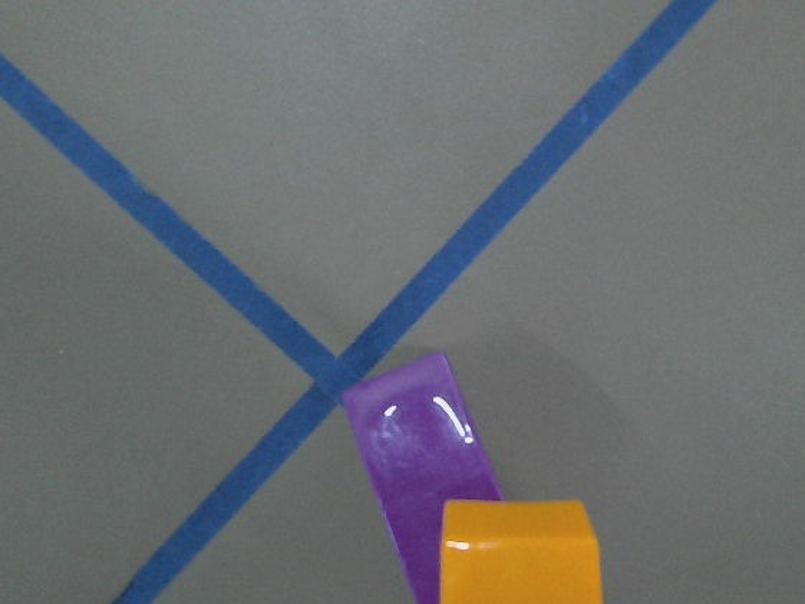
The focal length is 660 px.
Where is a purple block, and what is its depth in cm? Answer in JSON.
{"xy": [416, 452], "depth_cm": 17.1}
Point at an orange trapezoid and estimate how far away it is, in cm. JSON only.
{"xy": [520, 588], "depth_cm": 13.9}
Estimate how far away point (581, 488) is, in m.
0.205
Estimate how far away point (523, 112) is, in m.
0.202
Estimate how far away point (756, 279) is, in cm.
20.3
